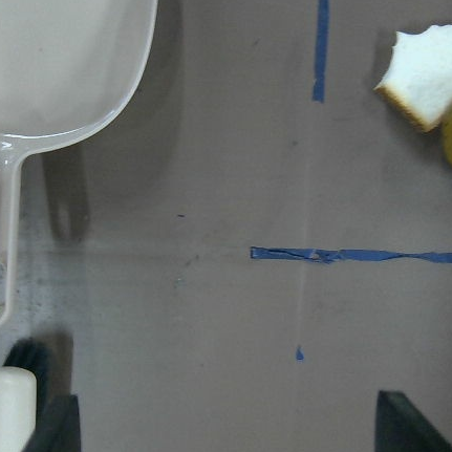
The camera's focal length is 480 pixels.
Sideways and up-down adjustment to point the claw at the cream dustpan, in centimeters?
17.2 cm left, then 17.1 cm up
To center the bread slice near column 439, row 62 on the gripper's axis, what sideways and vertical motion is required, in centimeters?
19.6 cm right, then 17.5 cm up
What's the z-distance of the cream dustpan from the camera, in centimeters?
About 41.3 cm
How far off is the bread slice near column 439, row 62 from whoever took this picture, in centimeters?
About 40.2 cm
